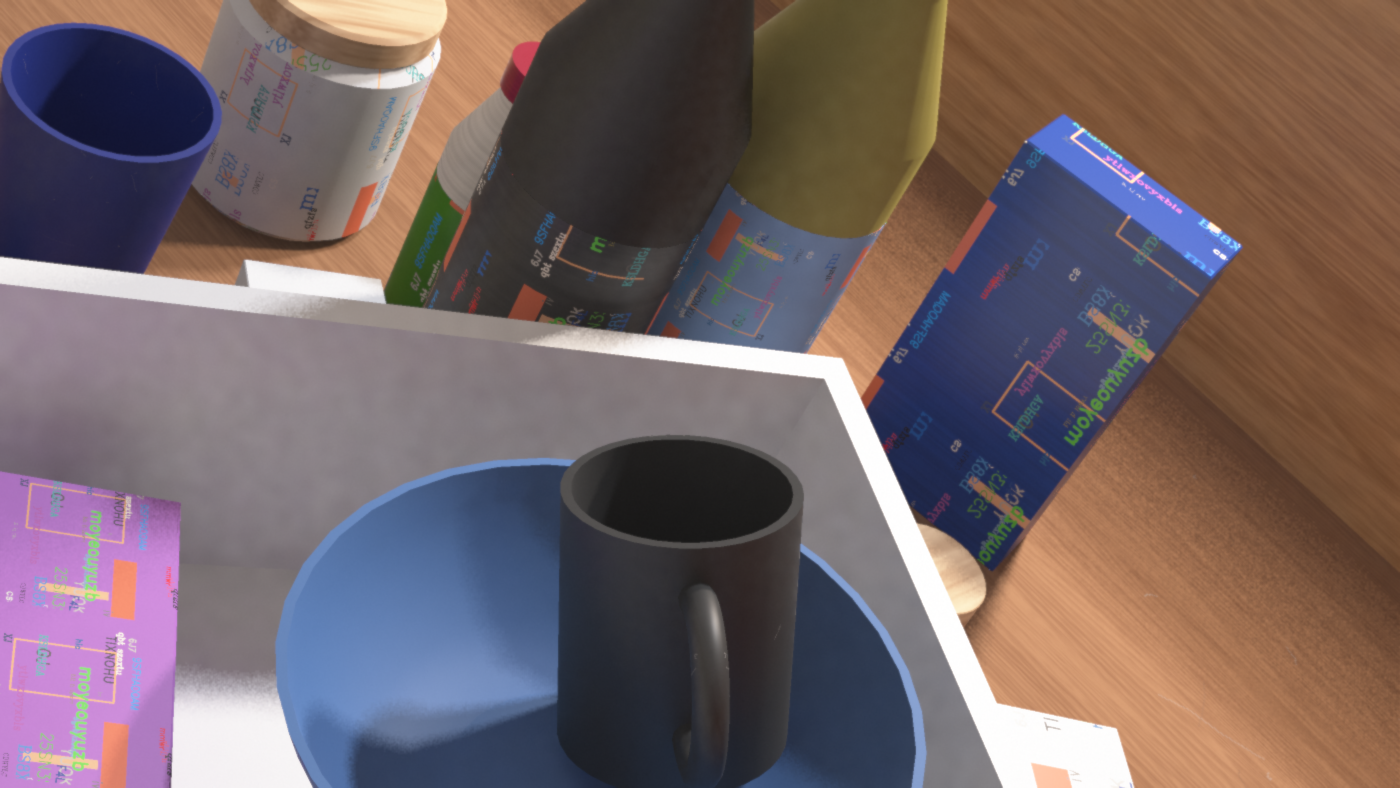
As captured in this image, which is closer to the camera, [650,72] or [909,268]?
[650,72]

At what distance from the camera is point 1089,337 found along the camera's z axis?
0.829 m

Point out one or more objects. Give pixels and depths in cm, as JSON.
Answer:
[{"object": "mug", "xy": [675, 608], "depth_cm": 56.5}, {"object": "cup", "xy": [103, 111], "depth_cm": 77.7}]

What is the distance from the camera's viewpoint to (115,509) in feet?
2.043

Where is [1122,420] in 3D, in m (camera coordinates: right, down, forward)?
(0.204, 0.013, 1.022)

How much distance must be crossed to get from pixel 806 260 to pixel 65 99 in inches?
10.86

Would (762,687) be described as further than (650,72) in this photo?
No

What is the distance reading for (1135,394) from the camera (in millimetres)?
1044

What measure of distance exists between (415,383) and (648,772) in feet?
0.535

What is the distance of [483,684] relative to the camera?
0.634 m

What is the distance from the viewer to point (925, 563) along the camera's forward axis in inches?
27.02

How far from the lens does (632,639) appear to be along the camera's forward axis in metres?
0.572

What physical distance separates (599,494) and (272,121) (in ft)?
0.925

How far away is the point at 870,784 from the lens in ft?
1.975

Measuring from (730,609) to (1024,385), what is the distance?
1.034ft

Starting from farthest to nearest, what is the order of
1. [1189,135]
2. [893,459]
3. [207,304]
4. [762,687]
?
[1189,135] → [893,459] → [207,304] → [762,687]

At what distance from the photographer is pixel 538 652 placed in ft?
2.126

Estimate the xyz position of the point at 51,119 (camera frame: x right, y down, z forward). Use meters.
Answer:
(-0.236, -0.100, 0.771)
